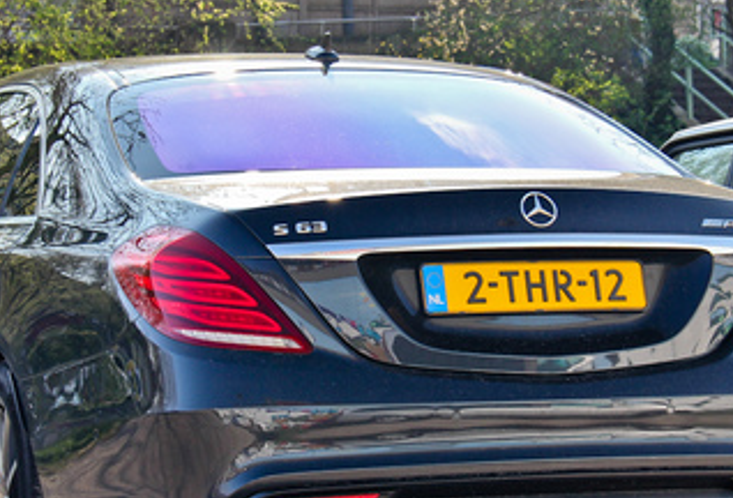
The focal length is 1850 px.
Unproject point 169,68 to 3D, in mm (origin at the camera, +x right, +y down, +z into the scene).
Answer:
(-572, -525, 5358)

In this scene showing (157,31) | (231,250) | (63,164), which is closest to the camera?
(231,250)

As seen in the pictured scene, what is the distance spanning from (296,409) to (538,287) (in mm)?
659

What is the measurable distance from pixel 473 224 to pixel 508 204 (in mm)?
115

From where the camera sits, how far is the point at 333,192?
4400mm

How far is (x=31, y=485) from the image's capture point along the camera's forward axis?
15.2 feet

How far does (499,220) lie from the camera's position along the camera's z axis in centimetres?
437

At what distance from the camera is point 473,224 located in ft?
14.3

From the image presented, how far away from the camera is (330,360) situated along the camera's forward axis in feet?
13.7

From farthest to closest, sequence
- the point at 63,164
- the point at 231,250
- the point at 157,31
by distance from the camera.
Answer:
the point at 157,31 → the point at 63,164 → the point at 231,250

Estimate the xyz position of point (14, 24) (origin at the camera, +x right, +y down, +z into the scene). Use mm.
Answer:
(-3511, -2246, 18383)

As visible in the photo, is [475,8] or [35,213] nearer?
[35,213]

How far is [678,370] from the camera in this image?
4423 millimetres

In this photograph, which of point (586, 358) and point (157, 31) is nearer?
point (586, 358)

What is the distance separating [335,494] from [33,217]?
1.37 m

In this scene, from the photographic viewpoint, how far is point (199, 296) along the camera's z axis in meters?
4.21

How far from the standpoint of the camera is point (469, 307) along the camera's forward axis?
169 inches

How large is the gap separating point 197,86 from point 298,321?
4.07 feet

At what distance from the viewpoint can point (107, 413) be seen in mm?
4329

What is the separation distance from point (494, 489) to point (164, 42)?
1982 cm

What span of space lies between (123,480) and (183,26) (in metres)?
20.0

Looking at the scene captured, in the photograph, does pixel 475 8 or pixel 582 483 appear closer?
pixel 582 483

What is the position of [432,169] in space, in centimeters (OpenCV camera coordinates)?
(17, -20, 471)
